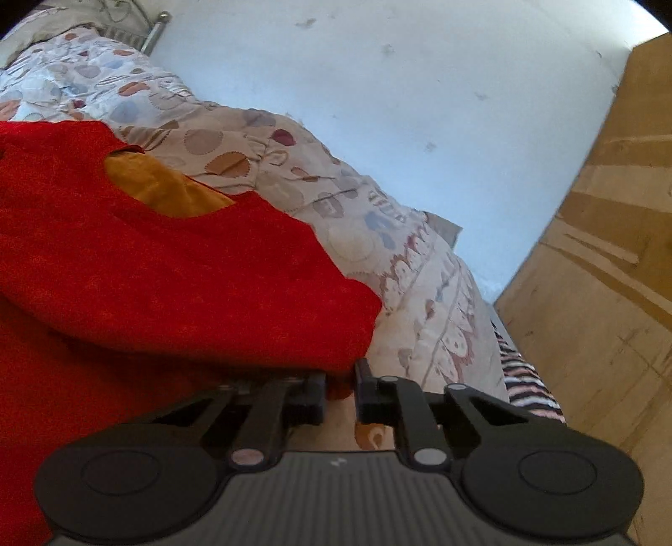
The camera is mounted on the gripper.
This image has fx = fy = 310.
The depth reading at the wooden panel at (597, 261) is 708 millimetres.
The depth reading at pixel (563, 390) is 618 millimetres.
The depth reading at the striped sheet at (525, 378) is 439 millimetres.
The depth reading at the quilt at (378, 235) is 427 millimetres.
